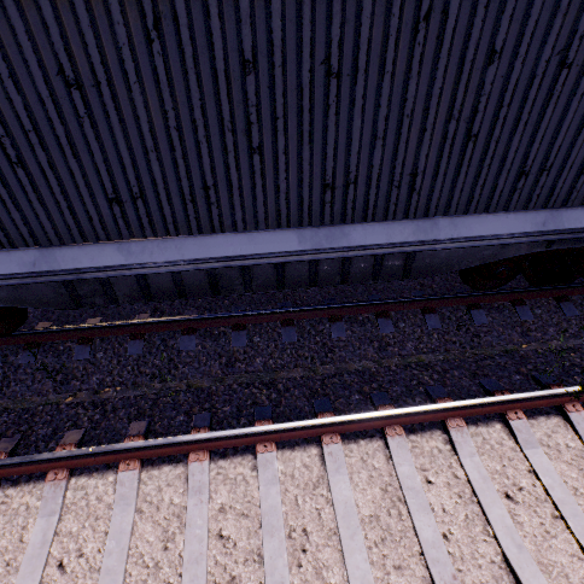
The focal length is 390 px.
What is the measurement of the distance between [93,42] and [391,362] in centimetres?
505

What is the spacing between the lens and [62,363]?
562 centimetres

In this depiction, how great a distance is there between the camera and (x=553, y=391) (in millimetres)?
4673

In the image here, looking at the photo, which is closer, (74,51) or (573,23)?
(74,51)

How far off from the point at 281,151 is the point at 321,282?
1.91 m

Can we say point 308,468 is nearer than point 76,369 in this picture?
Yes

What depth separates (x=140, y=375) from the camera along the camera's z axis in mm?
5484

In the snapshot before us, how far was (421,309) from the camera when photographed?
629cm

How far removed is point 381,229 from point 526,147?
1944mm

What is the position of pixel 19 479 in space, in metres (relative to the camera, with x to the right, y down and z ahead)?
(-3.06, 2.12, 4.22)

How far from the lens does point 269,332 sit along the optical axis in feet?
19.7

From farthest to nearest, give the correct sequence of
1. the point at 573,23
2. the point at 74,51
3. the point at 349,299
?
1. the point at 349,299
2. the point at 573,23
3. the point at 74,51

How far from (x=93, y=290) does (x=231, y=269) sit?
6.06ft

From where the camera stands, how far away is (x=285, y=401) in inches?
199

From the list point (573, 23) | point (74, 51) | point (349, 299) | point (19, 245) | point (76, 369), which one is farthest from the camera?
point (349, 299)

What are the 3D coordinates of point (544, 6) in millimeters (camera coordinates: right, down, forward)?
(2466, -2759, 3957)

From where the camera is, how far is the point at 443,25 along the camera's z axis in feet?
12.9

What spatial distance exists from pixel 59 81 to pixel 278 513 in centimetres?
475

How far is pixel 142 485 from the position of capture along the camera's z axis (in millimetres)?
4147

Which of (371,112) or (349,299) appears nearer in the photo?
(371,112)

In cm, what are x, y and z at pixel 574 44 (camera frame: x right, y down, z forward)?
(292, -254, 416)

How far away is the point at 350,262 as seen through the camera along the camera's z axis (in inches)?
211

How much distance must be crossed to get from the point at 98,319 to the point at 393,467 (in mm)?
5016
